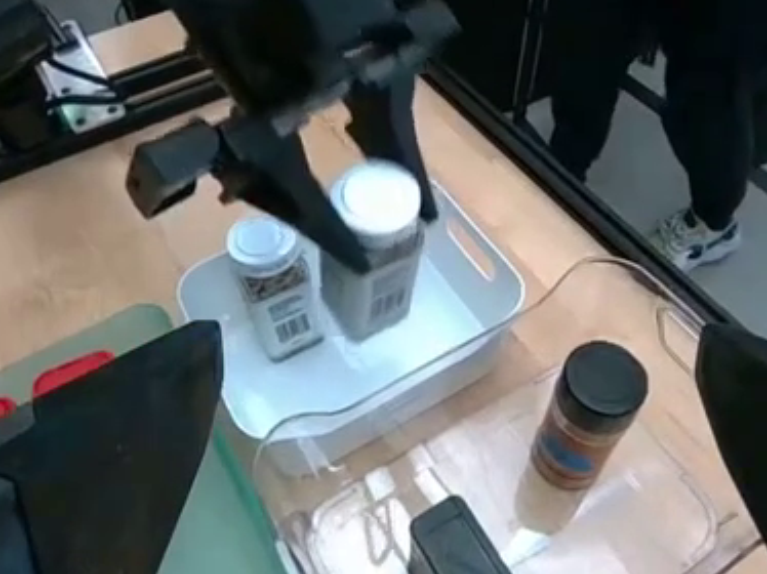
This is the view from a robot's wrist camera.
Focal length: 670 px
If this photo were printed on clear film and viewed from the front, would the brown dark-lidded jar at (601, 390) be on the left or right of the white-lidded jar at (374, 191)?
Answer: Right
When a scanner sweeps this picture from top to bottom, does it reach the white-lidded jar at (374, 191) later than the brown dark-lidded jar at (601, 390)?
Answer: No
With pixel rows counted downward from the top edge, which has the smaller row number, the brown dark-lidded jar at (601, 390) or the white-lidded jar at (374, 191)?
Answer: The white-lidded jar
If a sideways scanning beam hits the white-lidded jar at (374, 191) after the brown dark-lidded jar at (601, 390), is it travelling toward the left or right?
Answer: Left
